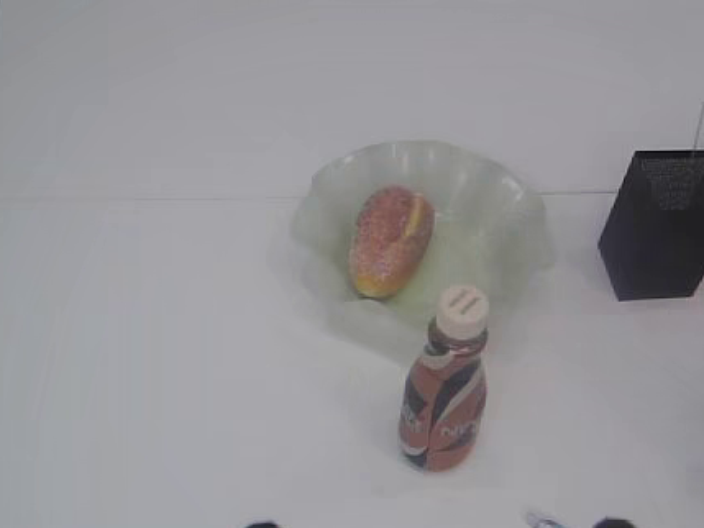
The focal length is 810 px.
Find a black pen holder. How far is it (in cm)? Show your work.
Pixel: (673, 217)
Edges: (639, 298), (699, 151)
Size in pixels = √((699 − 639)² + (298 − 151)²) = 159 px
Physical size ≈ 13.0 cm
Depth = focal length × physical size / size in pixels = 810 × 13.0 / 159 = 66.2 cm
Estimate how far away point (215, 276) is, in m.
0.689
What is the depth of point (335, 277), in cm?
66.8
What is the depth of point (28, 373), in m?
0.616
